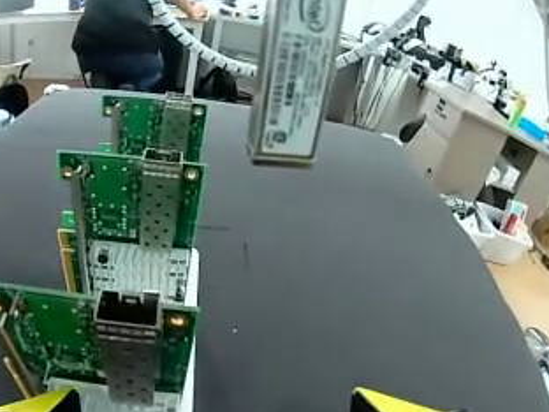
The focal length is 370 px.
Operator: How much distance separates the camera from the upright silver optical module at 300,39, in m? Format: JSON
Robot: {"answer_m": 0.064}
Operator: Work out whether pixel 236,395 or pixel 104,132 is the more distant one. Format: JSON
Robot: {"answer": "pixel 104,132"}
Operator: Which one's further back, pixel 275,242 or pixel 252,0? Format: JSON
Robot: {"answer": "pixel 252,0"}
Operator: What's the z-distance of pixel 442,303 from the camera, in m? Format: JSON
Robot: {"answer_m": 0.360}
Operator: Taking 0.2m as the threshold, is pixel 166,367 beyond it from the camera? Format: JSON
Robot: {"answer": false}
Operator: what depth is pixel 481,66 at
[m] Format: JSON
Robot: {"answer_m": 2.716}
Operator: Give me the direct distance from the upright silver optical module at 300,39 to pixel 166,367. [m] Format: JSON
Robot: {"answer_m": 0.099}
